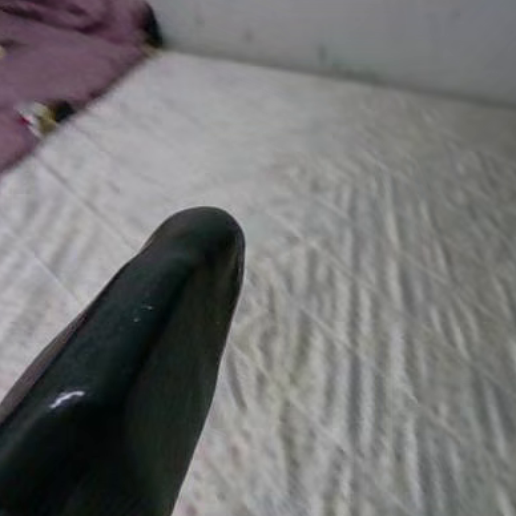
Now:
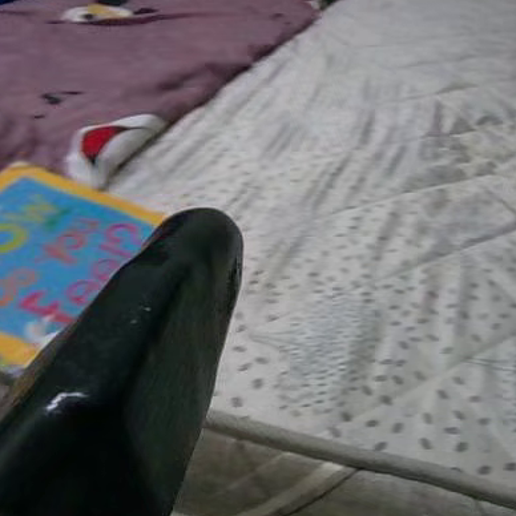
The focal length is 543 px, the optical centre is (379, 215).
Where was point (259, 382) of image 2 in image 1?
out of view
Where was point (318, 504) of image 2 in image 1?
out of view
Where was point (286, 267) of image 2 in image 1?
out of view
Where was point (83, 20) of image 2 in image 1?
out of view
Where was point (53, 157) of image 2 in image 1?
out of view
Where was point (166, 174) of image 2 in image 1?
out of view
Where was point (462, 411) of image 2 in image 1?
out of view
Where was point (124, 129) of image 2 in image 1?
out of view
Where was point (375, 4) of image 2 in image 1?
[122, 117]
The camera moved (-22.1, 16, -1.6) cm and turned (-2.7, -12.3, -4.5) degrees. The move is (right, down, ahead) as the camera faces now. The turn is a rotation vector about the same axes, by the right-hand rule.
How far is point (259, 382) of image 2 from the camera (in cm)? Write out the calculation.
Same point in image 1: out of view, so can't triangulate
Depth by eye ~ 35.2 cm
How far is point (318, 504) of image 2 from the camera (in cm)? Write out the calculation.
Same point in image 1: out of view, so can't triangulate
Depth by eye ~ 31.5 cm
